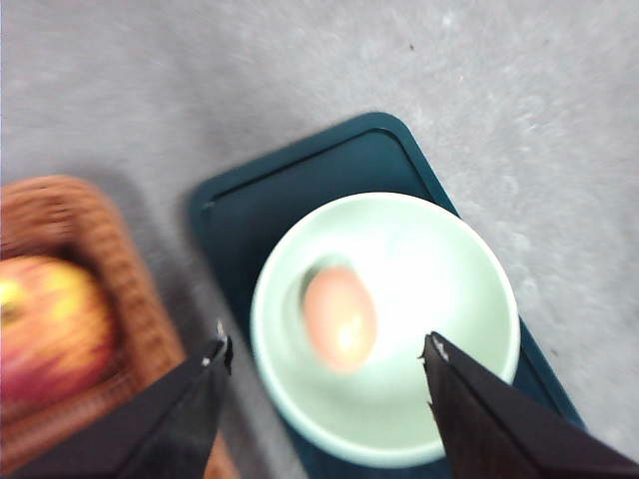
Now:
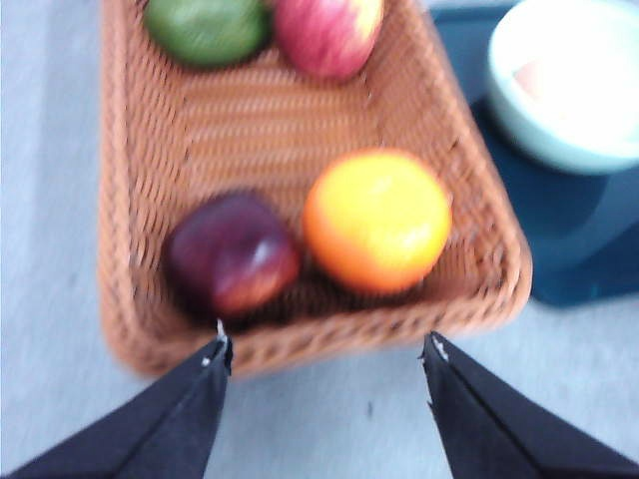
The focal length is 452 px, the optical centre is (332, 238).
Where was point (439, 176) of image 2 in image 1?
out of view
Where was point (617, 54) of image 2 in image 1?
[420, 237]
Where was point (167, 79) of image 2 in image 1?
out of view
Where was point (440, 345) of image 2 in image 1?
on the gripper
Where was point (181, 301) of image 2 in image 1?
out of view
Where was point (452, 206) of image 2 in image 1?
out of view
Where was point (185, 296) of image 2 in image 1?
out of view
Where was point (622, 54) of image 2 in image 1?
[425, 237]
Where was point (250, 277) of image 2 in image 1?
out of view
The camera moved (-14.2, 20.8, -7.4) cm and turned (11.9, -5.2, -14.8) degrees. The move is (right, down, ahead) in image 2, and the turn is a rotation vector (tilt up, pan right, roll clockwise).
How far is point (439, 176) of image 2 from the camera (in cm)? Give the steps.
Match in image 1: out of view, so can't triangulate
Depth ≈ 26.4 cm
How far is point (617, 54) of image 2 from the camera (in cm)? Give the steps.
Match in image 1: (420, 237)
Lens distortion: small
Corrected for the turn = (420, 237) rotated by (-11.9, 5.2, 14.8) degrees = (451, 362)
Parallax in y = 362 - 54 = 308 px
Pixels from centre = 362 - 238 = 124 px
Depth = (focal length · move down - pixels from centre · move ahead) / parallax = (452 · 20.8 - 124 · (-7.4)) / 308 = (9401.6 - (-917.6)) / 308 = 10319.2 / 308 = 33.5 cm
